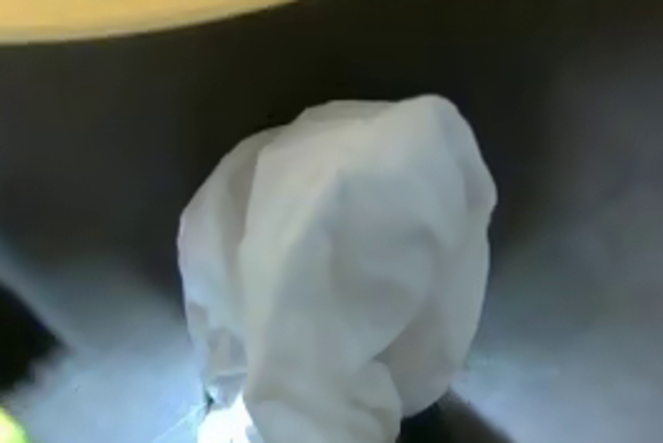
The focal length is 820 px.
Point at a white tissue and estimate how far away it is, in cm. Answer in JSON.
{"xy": [339, 211], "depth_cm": 7.4}
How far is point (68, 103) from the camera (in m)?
0.09
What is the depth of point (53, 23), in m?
0.07
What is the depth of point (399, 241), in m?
0.08
